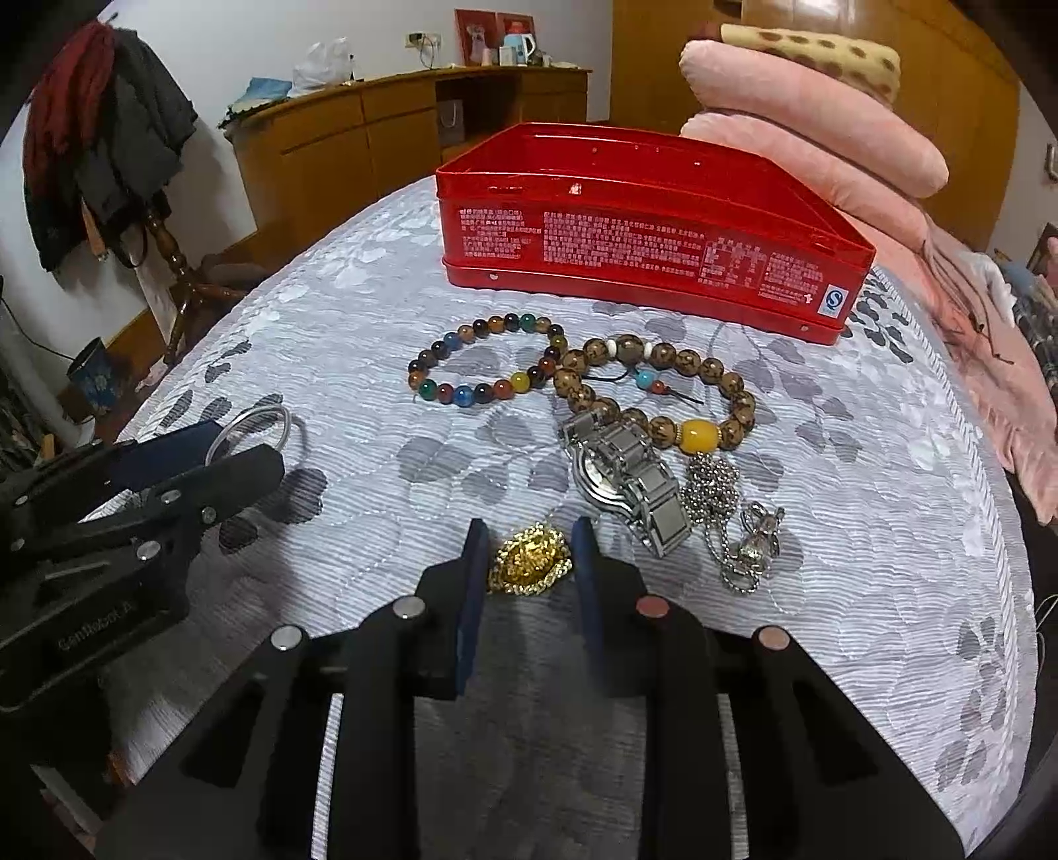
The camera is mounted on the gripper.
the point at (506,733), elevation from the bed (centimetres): 0
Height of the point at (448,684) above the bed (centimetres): 4
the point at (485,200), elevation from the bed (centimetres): 5
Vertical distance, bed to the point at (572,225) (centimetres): 4
